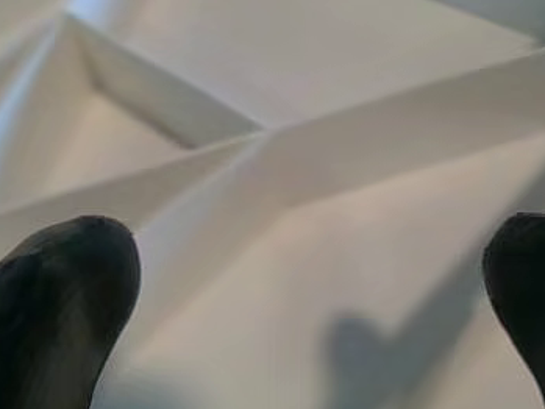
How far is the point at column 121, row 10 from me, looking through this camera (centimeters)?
21.5 centimeters.

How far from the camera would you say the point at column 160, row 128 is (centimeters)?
18.9 centimeters.

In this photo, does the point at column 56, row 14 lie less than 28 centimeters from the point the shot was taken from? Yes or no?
Yes.

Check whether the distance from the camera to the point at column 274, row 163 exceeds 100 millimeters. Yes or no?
Yes.

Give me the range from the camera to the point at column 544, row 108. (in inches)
6.5 inches.

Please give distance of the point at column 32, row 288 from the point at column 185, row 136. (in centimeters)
11.5 centimeters.

